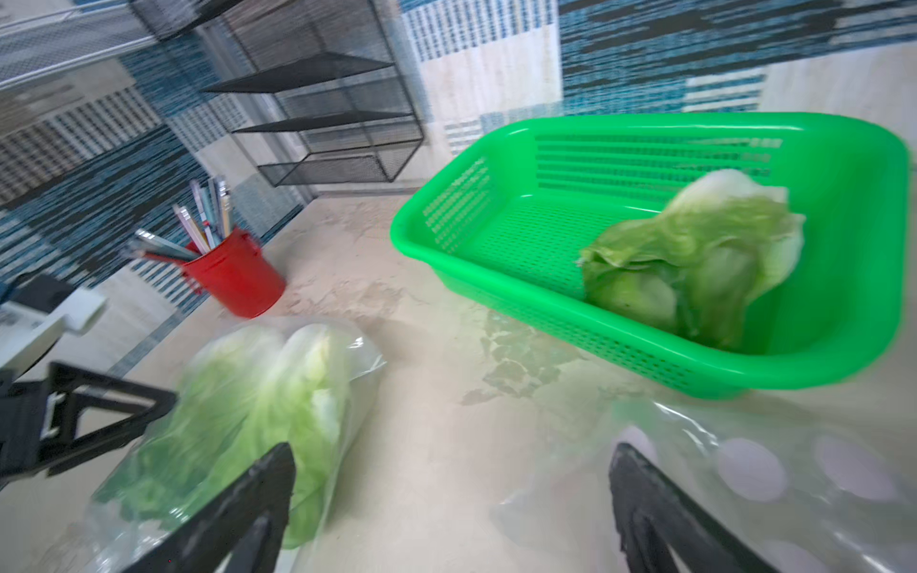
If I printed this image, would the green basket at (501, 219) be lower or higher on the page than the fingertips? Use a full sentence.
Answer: The green basket at (501, 219) is higher in the image.
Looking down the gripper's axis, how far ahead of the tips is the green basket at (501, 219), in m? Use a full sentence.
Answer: The forward distance from the fingertips along the approach axis to the green basket at (501, 219) is 0.403 metres.
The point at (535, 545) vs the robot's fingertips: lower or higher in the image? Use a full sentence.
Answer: In the image, the point at (535, 545) appears lower than the robot's fingertips.
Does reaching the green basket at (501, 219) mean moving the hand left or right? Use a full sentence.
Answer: To grasp the green basket at (501, 219), the jaws have to slide right.
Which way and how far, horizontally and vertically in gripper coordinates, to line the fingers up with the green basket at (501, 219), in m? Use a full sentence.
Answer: The in-plane displacement from the gripper axis to the green basket at (501, 219) amounts to 0.067 metres right and 0.046 metres down.
